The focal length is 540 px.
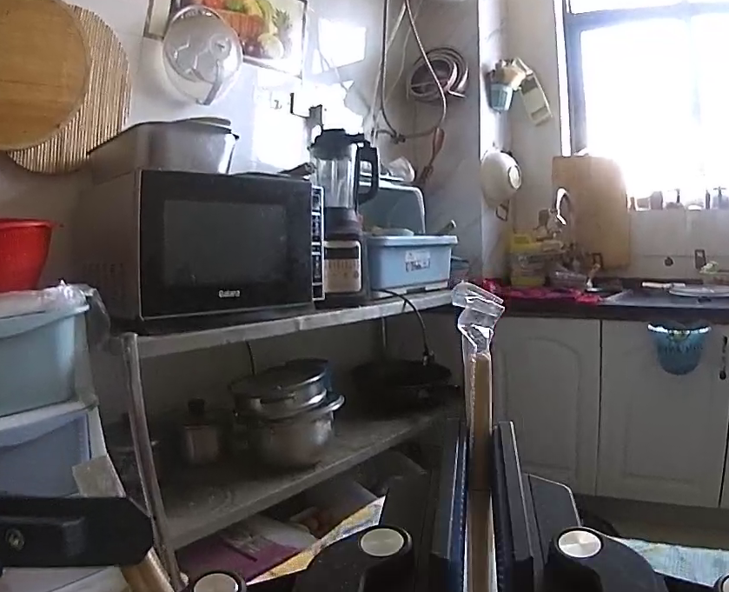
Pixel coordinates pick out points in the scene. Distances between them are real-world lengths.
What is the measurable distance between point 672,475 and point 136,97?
1838 millimetres

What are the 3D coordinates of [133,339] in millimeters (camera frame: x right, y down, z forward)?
(-389, 68, 829)

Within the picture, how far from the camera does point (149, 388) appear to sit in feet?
4.083

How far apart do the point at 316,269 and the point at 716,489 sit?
1.320m

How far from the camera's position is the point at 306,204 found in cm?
111.0

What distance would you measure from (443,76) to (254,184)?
1.206m

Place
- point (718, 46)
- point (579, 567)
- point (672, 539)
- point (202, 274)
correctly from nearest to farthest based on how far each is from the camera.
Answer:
point (579, 567), point (202, 274), point (672, 539), point (718, 46)

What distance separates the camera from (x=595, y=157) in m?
1.959

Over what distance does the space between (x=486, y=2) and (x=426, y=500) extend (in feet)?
7.583

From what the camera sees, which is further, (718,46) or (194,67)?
(718,46)

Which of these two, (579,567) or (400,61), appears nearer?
(579,567)

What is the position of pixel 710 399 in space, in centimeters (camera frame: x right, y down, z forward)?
(97.7, 30.1, 127.4)

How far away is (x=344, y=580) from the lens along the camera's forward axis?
0.236 feet

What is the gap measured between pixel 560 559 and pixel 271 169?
156.3 centimetres

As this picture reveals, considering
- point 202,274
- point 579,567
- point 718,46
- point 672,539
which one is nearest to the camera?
point 579,567

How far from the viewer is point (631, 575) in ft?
0.213

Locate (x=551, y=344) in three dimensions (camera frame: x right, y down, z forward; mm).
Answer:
(577, 152, 1582)

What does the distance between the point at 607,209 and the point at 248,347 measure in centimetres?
143.7

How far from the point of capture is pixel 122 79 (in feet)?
3.700

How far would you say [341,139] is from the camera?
131.8 centimetres

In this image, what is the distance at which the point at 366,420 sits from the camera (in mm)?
1493

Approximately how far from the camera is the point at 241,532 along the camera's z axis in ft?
3.534

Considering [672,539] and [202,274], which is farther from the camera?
[672,539]
